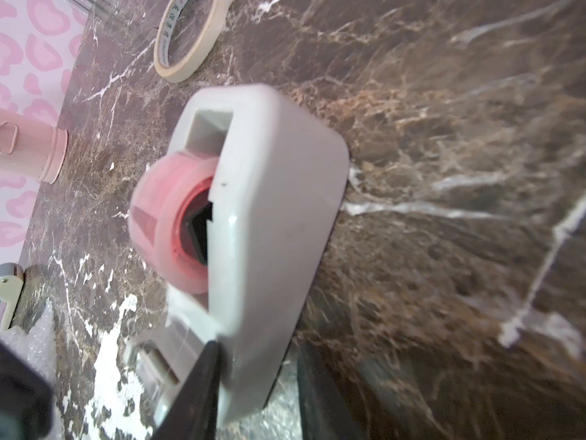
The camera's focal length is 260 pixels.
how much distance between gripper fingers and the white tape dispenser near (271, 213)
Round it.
5cm
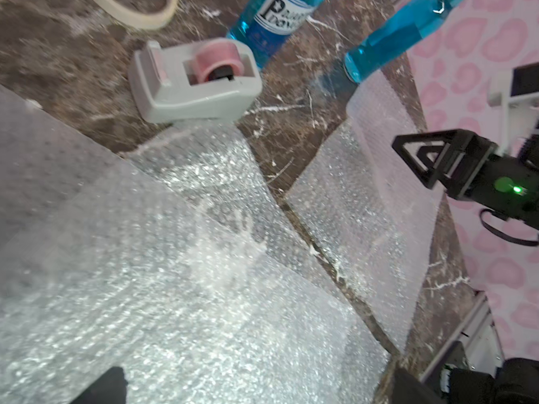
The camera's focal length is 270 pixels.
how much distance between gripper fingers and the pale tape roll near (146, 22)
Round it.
30cm
